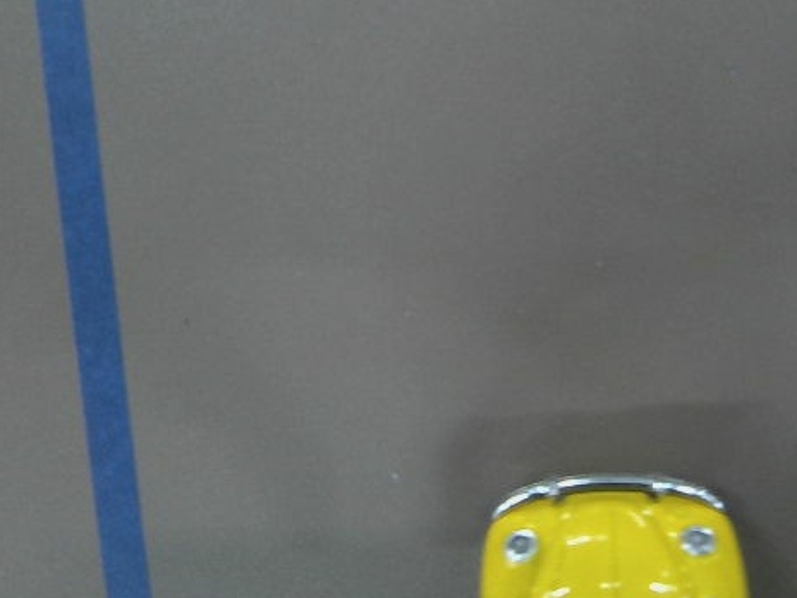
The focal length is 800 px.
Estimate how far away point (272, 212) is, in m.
0.162
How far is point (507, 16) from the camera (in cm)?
15.4
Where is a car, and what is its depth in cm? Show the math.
Location: (614, 573)
Endpoints: (483, 555), (742, 555)
Size in the image = 742 - 483 = 259 px
Physical size ≈ 4.7 cm
Distance = focal length * physical size / size in the image = 800 * 4.7 / 259 = 14.5 cm
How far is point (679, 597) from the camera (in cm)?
13.6
